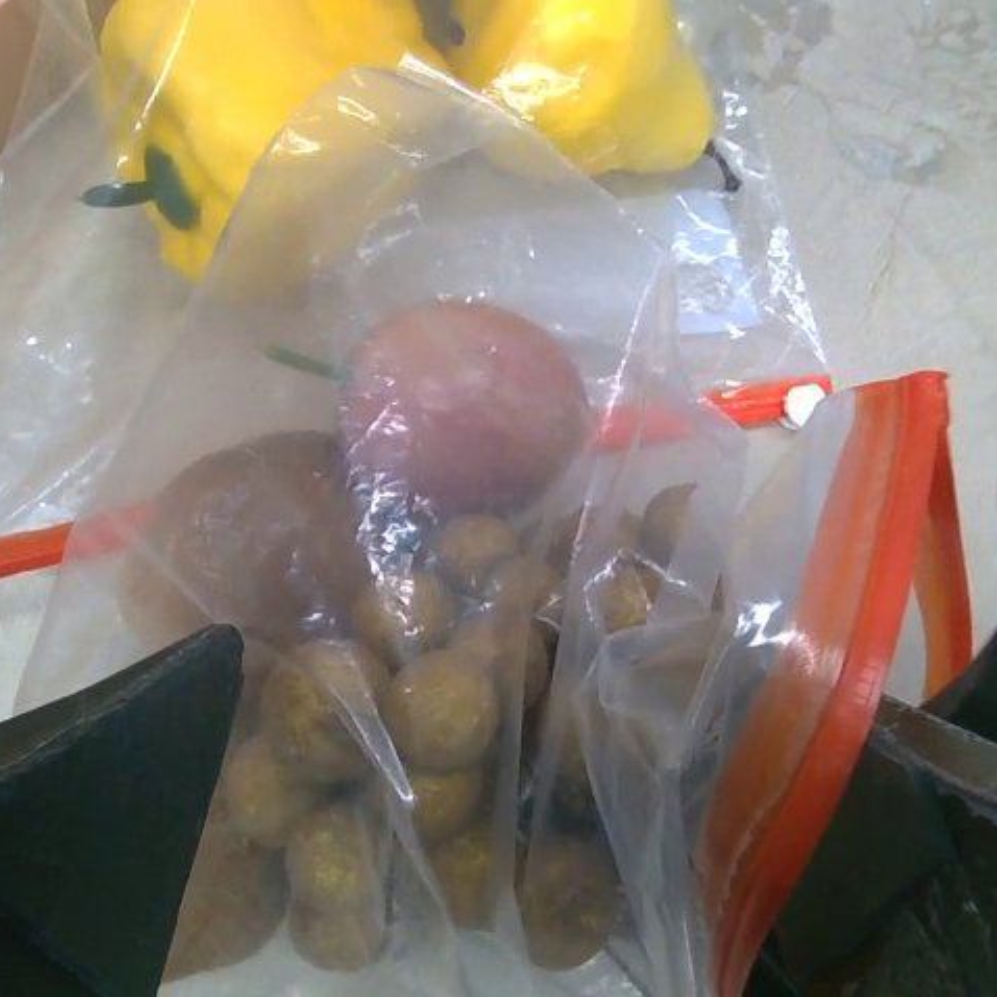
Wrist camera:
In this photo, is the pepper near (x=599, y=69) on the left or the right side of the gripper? right
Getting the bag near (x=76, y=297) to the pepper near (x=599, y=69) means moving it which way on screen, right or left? right
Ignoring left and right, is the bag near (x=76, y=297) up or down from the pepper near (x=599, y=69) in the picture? down
